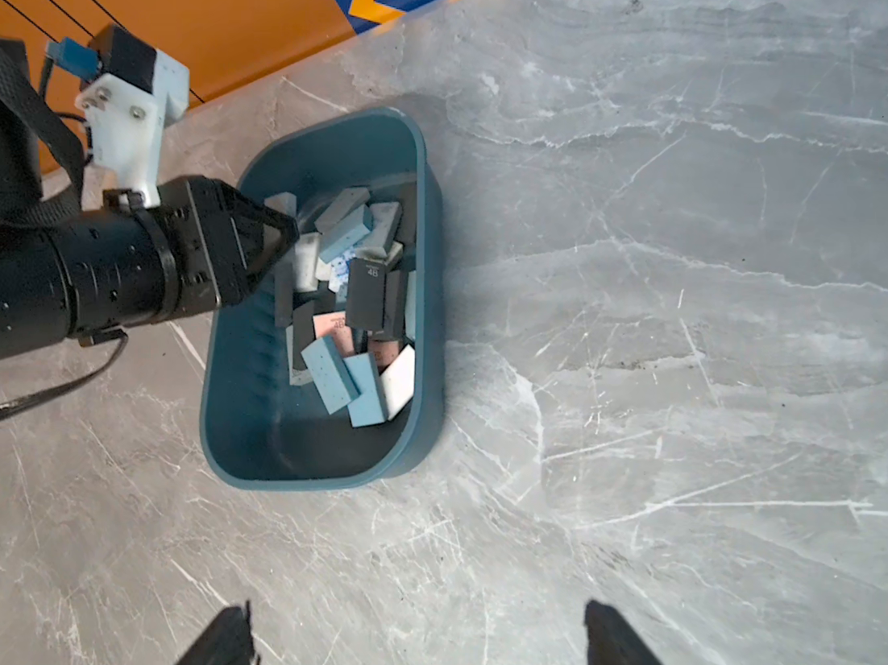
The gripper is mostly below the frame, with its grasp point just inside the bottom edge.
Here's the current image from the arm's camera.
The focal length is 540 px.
The gap between the jaw tips and the blue eraser near (x=334, y=384) is about 26.5 centimeters.
I need to move sideways to line up with the dark teal plastic storage box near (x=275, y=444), and the move is 10.7 centimeters to the left.
The forward distance from the fingertips along the gripper's pointing direction to the dark teal plastic storage box is 26.1 centimeters.
